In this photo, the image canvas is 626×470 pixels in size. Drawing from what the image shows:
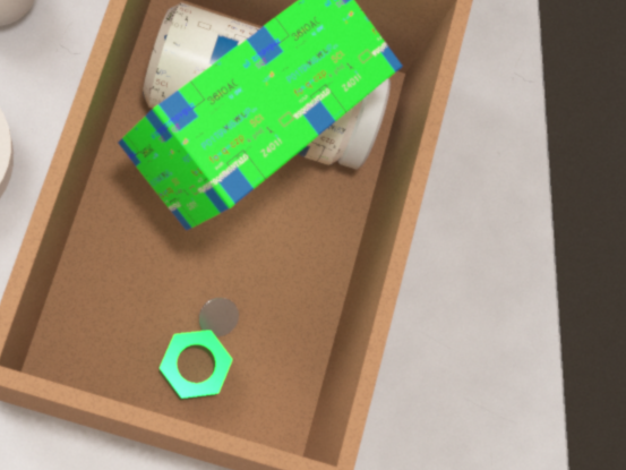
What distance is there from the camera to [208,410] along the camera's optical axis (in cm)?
67.3

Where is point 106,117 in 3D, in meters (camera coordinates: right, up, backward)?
(-0.132, 0.075, -0.688)

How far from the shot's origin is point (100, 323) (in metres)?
0.673

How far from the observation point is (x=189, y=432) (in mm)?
553

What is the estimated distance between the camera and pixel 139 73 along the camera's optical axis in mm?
718

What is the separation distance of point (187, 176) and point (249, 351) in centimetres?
16.7

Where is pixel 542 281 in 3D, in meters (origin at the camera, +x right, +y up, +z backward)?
(0.155, -0.031, -0.738)

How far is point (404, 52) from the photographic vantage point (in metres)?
0.724

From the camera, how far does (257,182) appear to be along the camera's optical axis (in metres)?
0.551

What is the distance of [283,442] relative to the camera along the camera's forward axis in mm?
677

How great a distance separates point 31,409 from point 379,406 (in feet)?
0.717

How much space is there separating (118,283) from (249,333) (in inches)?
3.51

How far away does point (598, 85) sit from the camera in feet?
3.579

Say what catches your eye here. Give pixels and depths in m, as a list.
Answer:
- coin (219,316): 0.679 m
- box (259,104): 0.558 m
